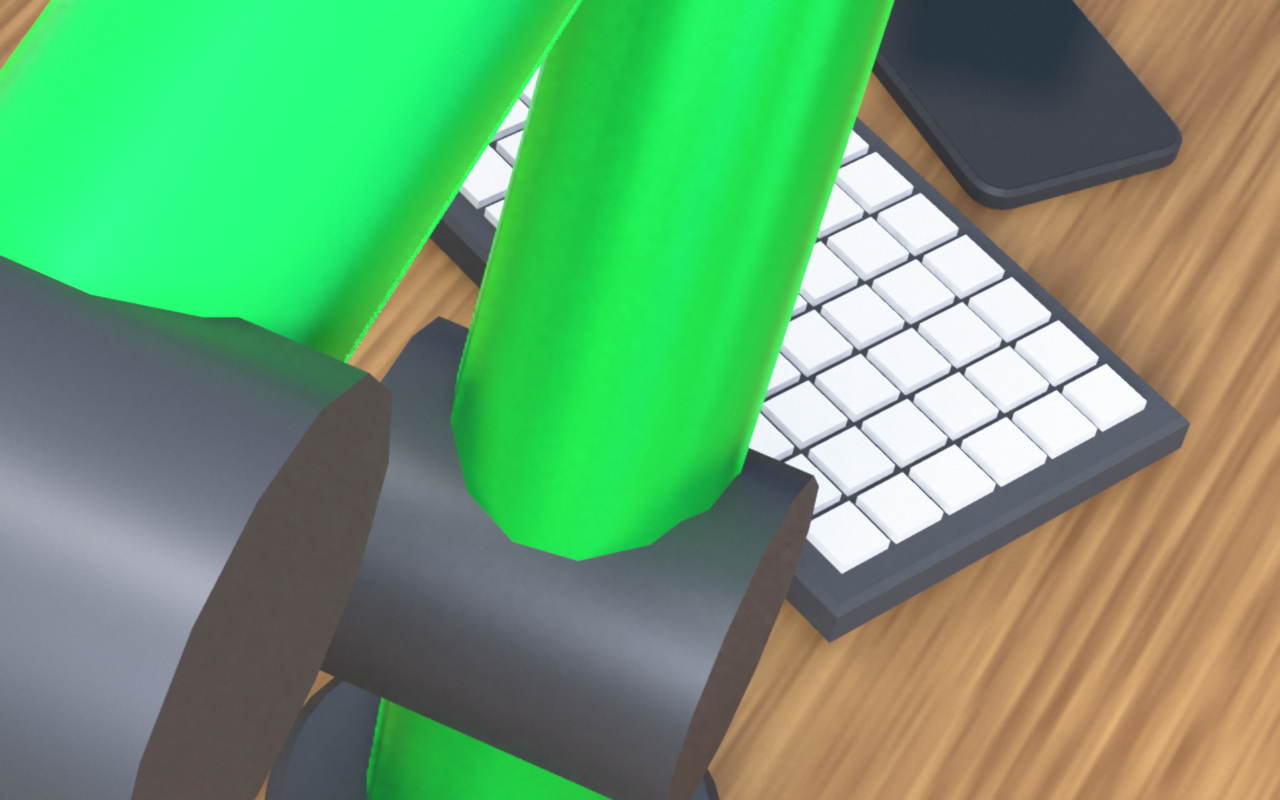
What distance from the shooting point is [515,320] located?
0.803 meters

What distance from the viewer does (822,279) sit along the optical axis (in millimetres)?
1087

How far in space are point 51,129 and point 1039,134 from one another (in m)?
0.652

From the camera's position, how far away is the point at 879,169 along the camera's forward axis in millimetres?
1121

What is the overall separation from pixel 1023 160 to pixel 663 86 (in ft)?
1.318

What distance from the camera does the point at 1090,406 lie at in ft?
3.514

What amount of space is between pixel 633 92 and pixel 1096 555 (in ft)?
1.096

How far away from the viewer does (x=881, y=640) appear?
1025 mm

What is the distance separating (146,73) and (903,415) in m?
0.540

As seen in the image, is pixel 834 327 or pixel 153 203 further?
pixel 834 327

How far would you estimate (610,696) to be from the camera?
82.4 centimetres

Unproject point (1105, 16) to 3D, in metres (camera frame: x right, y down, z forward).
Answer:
(0.141, -0.116, 1.211)

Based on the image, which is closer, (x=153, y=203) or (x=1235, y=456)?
(x=153, y=203)

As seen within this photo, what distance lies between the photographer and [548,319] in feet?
2.615

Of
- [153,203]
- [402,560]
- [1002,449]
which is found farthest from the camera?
[1002,449]

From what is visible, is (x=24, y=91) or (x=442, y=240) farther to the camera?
(x=442, y=240)

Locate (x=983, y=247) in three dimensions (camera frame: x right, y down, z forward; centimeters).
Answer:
(9.5, -4.2, 111.1)

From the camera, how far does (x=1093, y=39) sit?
3.902 feet

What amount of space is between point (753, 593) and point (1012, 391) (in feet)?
0.826

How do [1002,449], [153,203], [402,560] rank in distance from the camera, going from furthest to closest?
[1002,449] → [402,560] → [153,203]

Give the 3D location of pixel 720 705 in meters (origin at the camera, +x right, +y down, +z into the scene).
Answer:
(0.017, 0.066, 0.859)

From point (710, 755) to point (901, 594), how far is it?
15.9 centimetres

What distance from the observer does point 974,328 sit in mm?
1084
